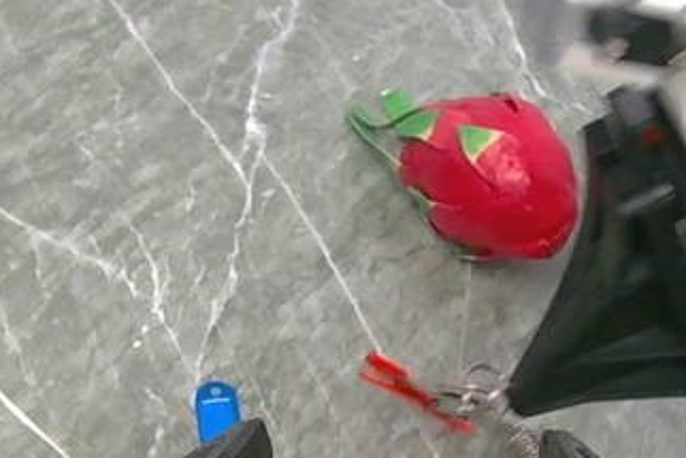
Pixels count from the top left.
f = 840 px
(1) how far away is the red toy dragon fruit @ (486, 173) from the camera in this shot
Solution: about 46.5 cm
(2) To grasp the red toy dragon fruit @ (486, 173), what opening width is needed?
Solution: about 8.8 cm
